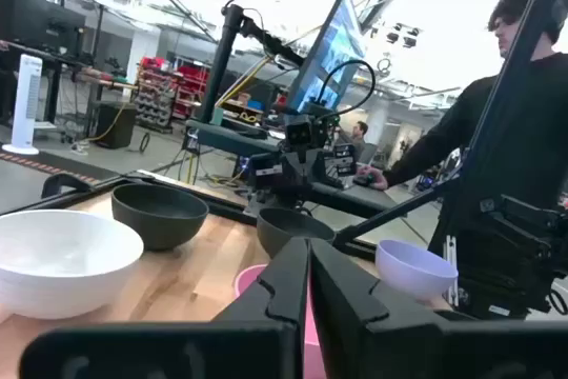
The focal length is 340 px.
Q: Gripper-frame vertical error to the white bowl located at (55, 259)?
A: 13.4 cm down.
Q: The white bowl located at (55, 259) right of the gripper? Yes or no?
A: No.
